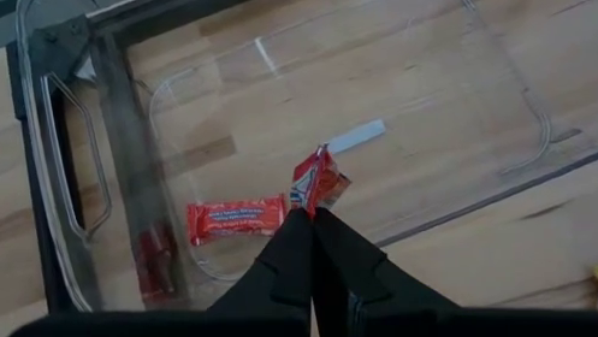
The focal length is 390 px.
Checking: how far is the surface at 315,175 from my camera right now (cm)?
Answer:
11.2 centimetres
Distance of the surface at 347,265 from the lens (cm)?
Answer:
7.3 centimetres
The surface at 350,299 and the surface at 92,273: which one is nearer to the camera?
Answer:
the surface at 350,299
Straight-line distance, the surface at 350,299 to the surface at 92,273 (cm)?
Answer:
21.4 centimetres
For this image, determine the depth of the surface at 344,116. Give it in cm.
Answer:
24.8 centimetres
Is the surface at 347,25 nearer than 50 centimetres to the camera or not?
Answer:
yes
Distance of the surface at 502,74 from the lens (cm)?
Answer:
24.8 centimetres
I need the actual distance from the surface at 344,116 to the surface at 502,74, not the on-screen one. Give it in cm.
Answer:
10.0 centimetres
